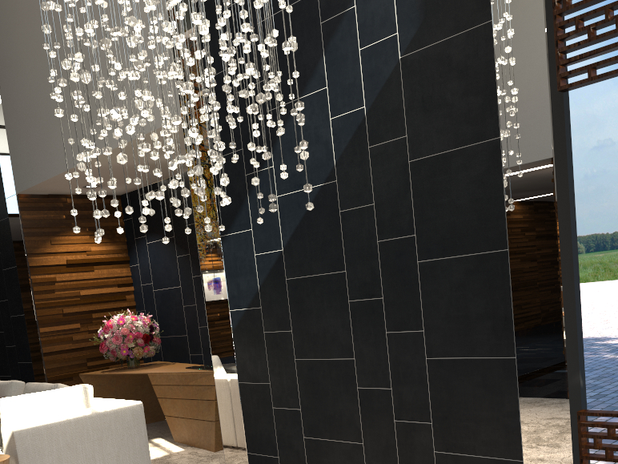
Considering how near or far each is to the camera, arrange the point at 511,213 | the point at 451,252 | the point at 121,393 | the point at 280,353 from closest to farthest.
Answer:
the point at 511,213
the point at 451,252
the point at 280,353
the point at 121,393

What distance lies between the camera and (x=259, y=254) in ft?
16.4

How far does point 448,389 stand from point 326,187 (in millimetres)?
1491

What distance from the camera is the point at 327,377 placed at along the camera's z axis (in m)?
4.54

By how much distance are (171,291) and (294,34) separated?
4.12m

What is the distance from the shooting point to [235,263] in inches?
204

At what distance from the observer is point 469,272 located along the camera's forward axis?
12.4ft

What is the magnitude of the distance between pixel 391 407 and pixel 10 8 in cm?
591

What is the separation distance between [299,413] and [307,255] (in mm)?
1112

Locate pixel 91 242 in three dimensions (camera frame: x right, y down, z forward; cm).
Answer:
(-259, 12, 833)

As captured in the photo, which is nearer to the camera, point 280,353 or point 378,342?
point 378,342

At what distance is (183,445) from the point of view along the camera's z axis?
6551 mm

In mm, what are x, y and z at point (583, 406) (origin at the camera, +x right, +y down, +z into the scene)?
(1331, 835, 3287)

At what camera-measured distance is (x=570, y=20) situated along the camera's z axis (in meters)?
3.33

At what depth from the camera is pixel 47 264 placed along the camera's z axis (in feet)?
25.9

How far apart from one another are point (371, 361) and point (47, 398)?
7.99 feet

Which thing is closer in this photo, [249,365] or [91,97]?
[249,365]

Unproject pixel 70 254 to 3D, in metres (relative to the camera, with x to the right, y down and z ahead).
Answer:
(-2.79, 0.26, 8.12)

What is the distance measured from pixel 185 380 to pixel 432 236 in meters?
3.46

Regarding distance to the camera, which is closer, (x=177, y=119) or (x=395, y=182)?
(x=177, y=119)

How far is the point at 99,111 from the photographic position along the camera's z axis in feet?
11.8

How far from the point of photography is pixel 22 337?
7.99 meters

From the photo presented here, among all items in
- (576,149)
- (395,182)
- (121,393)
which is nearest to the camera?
(576,149)
